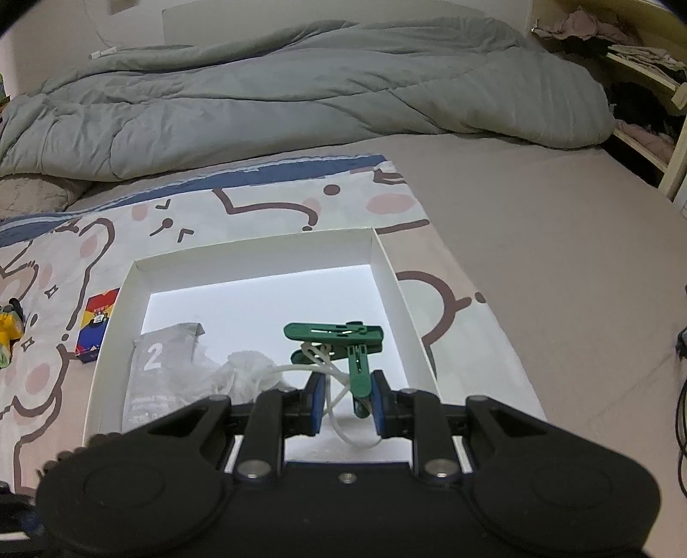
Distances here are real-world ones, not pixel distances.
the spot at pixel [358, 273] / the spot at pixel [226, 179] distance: 302 mm
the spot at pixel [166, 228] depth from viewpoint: 388 mm
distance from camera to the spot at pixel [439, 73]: 590 mm
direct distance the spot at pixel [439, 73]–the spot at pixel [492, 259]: 516 mm
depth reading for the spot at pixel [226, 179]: 475 mm
